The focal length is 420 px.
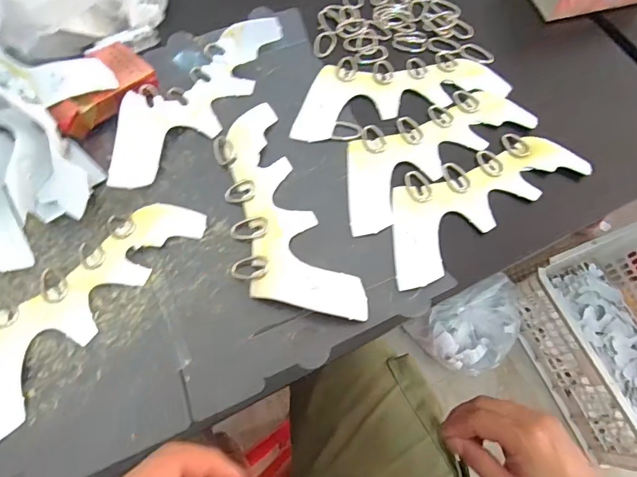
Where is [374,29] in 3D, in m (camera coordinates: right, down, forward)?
(0.060, -0.226, 0.453)

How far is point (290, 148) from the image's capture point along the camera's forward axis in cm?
39.1

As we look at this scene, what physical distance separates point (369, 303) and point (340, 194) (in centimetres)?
10.3

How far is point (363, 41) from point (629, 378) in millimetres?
1002

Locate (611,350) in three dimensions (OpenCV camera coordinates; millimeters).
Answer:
(692, 265, 992)

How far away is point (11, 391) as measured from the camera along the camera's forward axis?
11.83 inches

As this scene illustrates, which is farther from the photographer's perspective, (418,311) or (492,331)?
(492,331)

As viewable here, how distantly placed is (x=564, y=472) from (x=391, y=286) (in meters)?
0.195

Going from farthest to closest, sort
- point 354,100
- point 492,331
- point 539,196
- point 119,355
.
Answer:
point 492,331
point 354,100
point 539,196
point 119,355

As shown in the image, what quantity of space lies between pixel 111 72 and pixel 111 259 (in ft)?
0.577

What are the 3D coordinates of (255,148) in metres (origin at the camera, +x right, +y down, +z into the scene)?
(-0.057, -0.082, 0.383)

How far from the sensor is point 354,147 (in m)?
0.394

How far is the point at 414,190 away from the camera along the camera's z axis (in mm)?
376

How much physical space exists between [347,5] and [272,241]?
29.4 centimetres

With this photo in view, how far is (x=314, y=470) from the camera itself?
44.7 cm

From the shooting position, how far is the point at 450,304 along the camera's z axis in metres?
0.974

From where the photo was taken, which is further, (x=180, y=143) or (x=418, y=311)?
(x=180, y=143)

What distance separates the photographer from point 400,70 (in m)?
0.430

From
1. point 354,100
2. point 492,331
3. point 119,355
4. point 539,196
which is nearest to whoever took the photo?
point 119,355

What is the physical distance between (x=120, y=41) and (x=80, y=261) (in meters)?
0.226

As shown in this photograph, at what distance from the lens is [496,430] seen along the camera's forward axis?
1.167 feet

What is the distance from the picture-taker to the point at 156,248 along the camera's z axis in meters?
0.347
